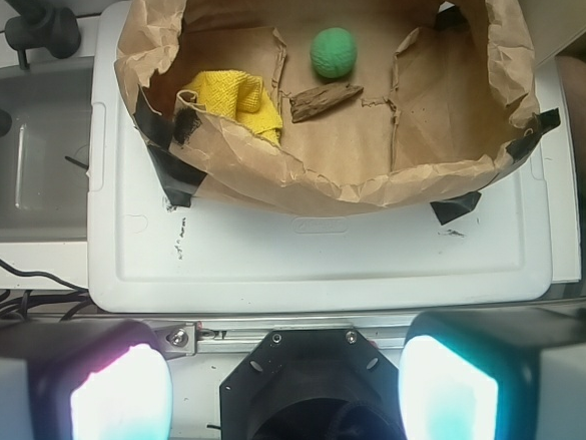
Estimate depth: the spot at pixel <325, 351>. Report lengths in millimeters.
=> 256 mm
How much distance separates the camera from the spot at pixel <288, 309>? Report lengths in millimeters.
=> 285 mm
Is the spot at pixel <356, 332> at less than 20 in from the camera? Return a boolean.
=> true
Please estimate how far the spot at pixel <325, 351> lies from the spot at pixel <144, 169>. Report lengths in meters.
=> 0.220 m
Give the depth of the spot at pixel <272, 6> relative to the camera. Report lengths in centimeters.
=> 28.9 cm
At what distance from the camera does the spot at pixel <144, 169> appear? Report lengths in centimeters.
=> 29.1 cm
